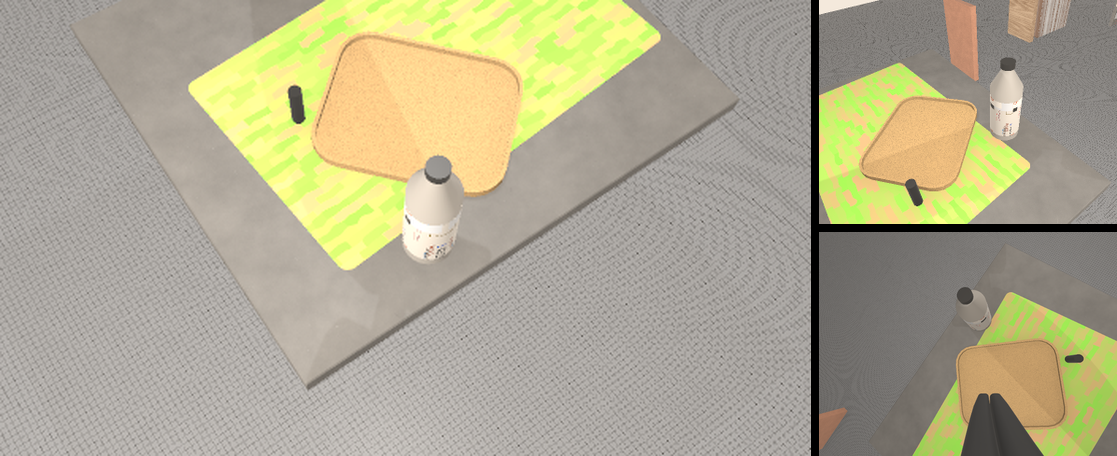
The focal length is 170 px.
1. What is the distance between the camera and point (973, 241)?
58.7 inches
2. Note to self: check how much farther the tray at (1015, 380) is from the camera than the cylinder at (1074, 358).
3.2 inches
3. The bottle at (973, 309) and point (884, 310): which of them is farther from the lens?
point (884, 310)
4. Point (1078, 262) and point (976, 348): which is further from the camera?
point (1078, 262)
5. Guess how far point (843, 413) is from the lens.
60.4 inches
